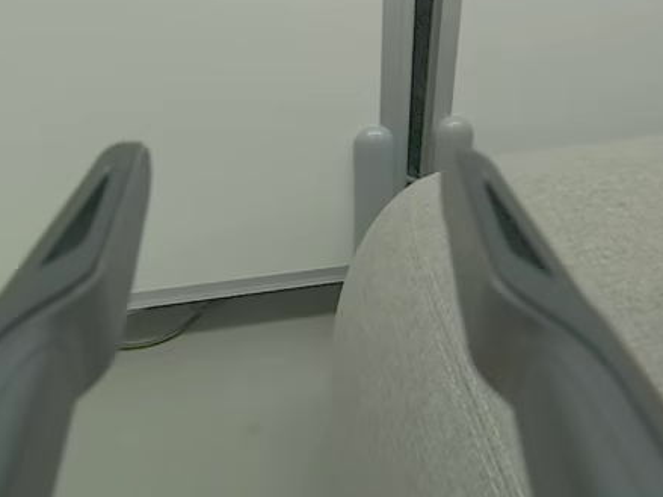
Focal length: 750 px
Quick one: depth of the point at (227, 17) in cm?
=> It's roughly 60.5 cm from the lens.
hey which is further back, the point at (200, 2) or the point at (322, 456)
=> The point at (322, 456) is further away.
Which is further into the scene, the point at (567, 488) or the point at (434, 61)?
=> The point at (434, 61) is further away.
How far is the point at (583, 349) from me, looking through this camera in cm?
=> It's about 7.5 cm away.
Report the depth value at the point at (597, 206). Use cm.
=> The depth is 37.9 cm.
